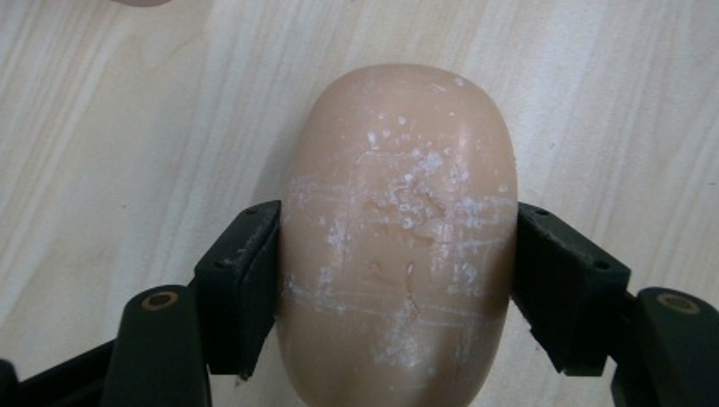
the point at 680,195 distance from lens: 13 cm.
straight-line distance the point at 689,236 to the point at 221,228: 17 cm.
the point at 629,348 z-depth: 6 cm.
sensor-to-point at 221,228 distance: 12 cm.
the point at 80,182 z-depth: 12 cm.
direct distance the point at 629,348–the point at 80,182: 16 cm.
the point at 509,358 distance from lens: 13 cm.
